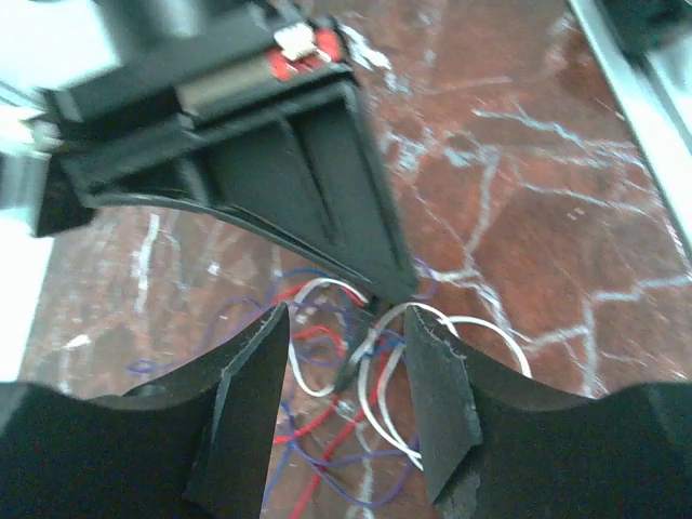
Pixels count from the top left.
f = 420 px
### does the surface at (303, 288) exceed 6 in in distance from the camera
Yes.

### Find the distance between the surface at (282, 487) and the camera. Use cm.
Approx. 25.7 cm.

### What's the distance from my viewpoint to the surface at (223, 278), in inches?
Approx. 14.1 in.

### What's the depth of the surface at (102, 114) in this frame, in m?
Approx. 0.125 m.

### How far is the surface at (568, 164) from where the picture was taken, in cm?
Approx. 22.1 cm.

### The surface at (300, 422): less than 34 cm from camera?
Yes.

